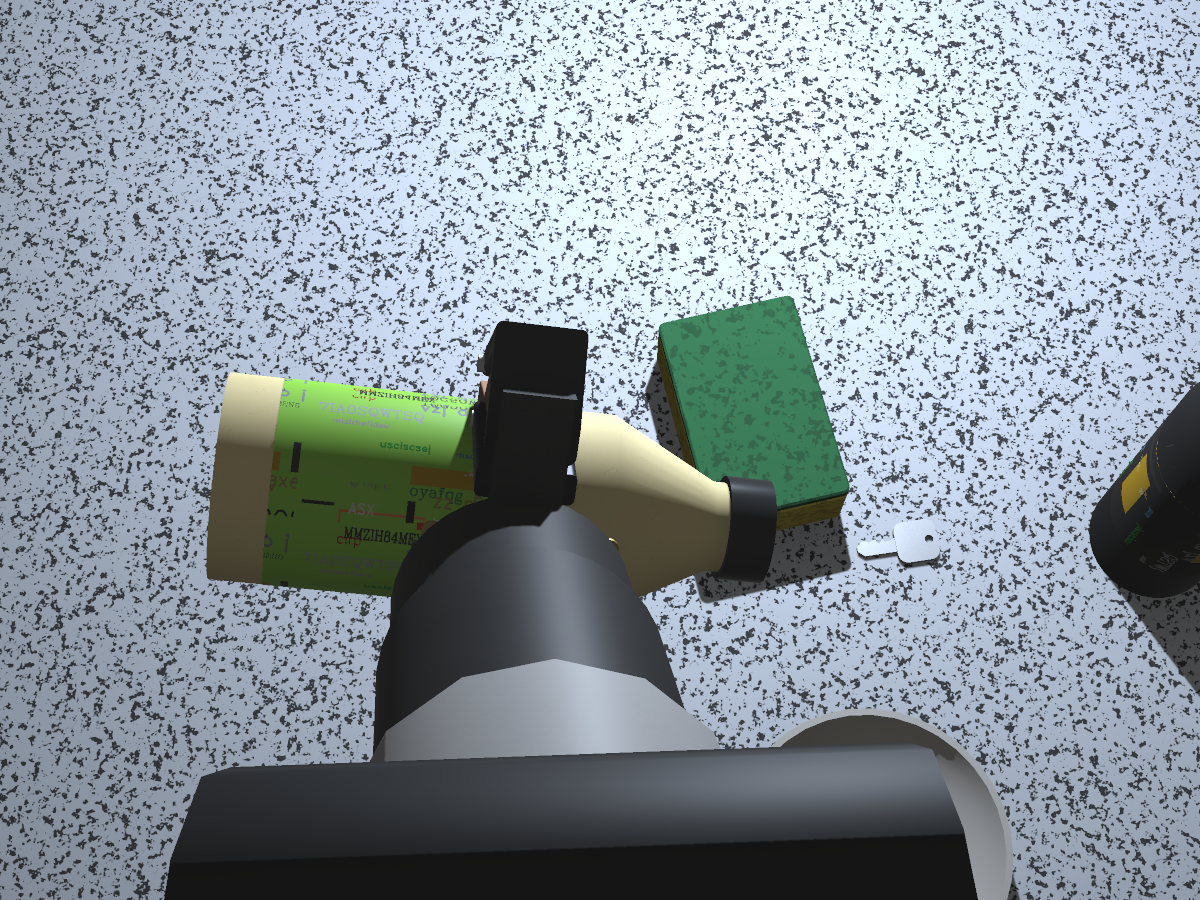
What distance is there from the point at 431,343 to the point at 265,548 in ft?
1.412

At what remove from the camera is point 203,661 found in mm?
858

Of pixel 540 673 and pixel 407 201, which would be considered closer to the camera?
pixel 540 673

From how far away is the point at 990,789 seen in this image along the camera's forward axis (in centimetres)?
81.1

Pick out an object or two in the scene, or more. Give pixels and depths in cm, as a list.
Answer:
- bottle [409,465]: 49.0 cm

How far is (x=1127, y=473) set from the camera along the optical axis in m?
0.818

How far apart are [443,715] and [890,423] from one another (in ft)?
1.994

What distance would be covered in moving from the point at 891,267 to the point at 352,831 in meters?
0.715

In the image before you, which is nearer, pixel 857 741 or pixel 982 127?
pixel 857 741

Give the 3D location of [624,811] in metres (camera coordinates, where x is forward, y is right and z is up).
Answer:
(0.252, 0.003, -0.050)

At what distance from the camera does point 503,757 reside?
285 mm

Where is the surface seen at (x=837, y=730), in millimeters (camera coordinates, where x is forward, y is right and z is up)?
(827, 108, -127)

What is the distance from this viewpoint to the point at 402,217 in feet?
3.070

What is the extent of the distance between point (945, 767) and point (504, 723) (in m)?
0.556

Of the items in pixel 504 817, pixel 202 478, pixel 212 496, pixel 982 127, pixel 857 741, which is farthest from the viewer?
pixel 982 127

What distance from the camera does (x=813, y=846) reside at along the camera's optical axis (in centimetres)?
24.3

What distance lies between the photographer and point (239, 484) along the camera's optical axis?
1.583 ft

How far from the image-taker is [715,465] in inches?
33.38
